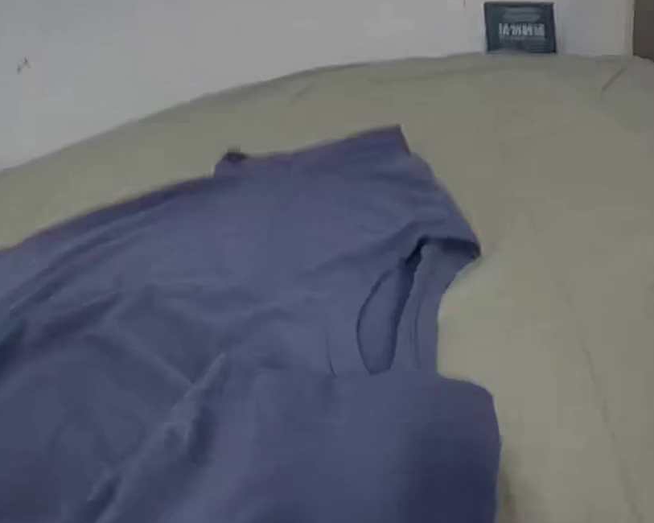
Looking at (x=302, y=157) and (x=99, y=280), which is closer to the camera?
(x=99, y=280)

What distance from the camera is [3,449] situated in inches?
10.15

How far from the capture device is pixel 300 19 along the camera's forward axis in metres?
1.03

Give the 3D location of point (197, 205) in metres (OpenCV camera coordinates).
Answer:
(-0.129, -0.060, 0.453)

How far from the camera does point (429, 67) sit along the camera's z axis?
2.782 feet

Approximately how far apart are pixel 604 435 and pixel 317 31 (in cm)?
108.0

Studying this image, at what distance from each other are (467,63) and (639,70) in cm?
33.8

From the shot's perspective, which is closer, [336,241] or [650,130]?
[336,241]

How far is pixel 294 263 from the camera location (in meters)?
0.35

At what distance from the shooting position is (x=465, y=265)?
12.77 inches

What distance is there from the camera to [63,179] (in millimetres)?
784

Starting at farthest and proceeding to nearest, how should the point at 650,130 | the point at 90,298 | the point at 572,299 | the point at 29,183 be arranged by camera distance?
the point at 29,183, the point at 650,130, the point at 90,298, the point at 572,299

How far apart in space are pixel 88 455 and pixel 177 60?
1081mm

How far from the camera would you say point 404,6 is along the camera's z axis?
1002mm

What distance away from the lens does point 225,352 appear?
0.922 feet

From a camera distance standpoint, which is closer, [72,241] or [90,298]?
[90,298]

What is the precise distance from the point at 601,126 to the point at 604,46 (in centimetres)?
74.2

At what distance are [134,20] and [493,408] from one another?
1219 mm

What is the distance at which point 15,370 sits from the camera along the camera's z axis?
32.3 centimetres

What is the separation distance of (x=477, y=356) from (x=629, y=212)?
0.712 ft

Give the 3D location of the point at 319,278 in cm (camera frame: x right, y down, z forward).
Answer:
(-0.5, 1.2, 32.9)

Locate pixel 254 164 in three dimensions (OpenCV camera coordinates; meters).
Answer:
(-0.078, -0.108, 0.496)

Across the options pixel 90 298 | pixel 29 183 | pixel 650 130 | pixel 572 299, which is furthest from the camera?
pixel 29 183
